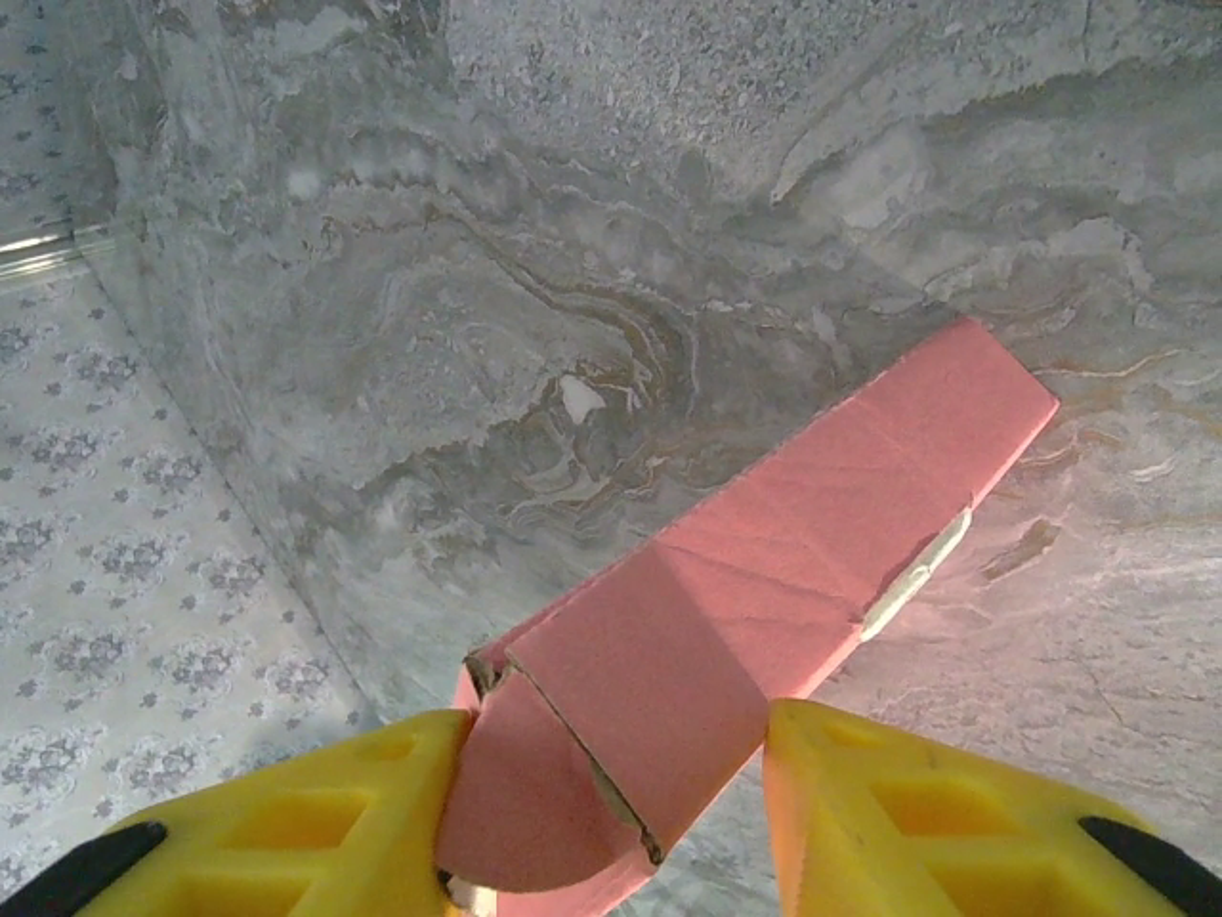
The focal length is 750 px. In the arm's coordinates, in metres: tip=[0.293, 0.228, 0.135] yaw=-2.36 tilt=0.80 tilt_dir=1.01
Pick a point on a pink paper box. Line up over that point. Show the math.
Pink paper box: at (621, 705)
Where the gripper would land: (622, 741)
Gap right in the picture ≈ 0.001 m
Gap up in the picture ≈ 0.008 m
Picture right, in the arm's axes = (cos(yaw), sin(yaw)) = (cos(-2.36), sin(-2.36)) = (-0.710, -0.704)
Picture up, in the arm's axes = (-sin(yaw), cos(yaw)) = (0.704, -0.710)
Move = gap right · picture right + gap up · picture up = 0.001 · (-0.710, -0.704) + 0.008 · (0.704, -0.710) = (0.005, -0.006) m
Goal = tip + move = (0.293, 0.228) + (0.005, -0.006) = (0.298, 0.222) m
Distance to move = √(0.005² + (-0.006)²) = 0.008 m
Lined up before moving (within 0.02 m)? 0.008 < 0.02, so yes
